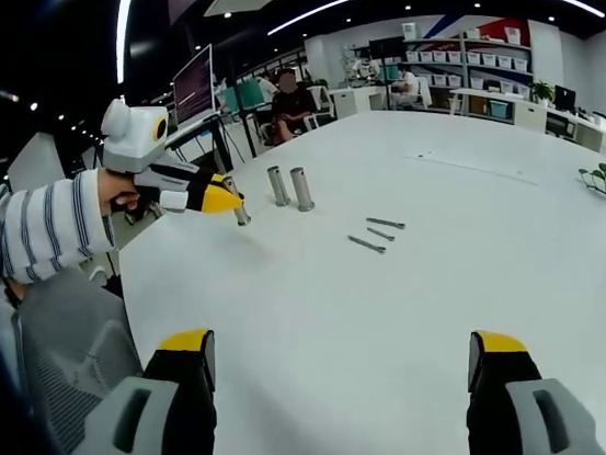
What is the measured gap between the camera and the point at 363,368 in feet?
0.479

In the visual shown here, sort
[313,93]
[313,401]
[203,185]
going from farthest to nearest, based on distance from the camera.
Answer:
1. [313,93]
2. [203,185]
3. [313,401]

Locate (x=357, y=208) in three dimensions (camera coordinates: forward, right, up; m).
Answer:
(0.323, 0.078, 0.027)

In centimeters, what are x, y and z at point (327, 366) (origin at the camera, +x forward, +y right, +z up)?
(15.5, 1.6, -10.7)

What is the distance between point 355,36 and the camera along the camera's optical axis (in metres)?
4.126

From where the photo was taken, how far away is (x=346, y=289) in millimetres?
213

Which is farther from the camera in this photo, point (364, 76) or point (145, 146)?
point (364, 76)

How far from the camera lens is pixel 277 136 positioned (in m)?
2.060

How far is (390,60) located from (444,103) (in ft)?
5.282

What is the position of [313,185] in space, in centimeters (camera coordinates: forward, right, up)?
(42.2, 2.0, 7.7)

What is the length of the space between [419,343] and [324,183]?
0.324m

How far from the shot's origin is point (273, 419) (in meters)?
0.127

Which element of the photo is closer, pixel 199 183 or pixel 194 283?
pixel 199 183

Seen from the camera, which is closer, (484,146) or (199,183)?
(199,183)

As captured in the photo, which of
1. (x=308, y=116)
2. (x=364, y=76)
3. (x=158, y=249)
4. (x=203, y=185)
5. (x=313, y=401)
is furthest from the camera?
(x=364, y=76)

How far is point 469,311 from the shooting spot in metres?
0.151

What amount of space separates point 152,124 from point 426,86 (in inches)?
182.77

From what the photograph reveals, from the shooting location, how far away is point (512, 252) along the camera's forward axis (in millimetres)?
177

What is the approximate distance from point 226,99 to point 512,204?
2.094 metres

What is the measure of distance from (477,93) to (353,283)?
10.343ft

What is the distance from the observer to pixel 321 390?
14.0 cm

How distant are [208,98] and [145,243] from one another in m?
0.473

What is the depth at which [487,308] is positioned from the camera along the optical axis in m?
0.145
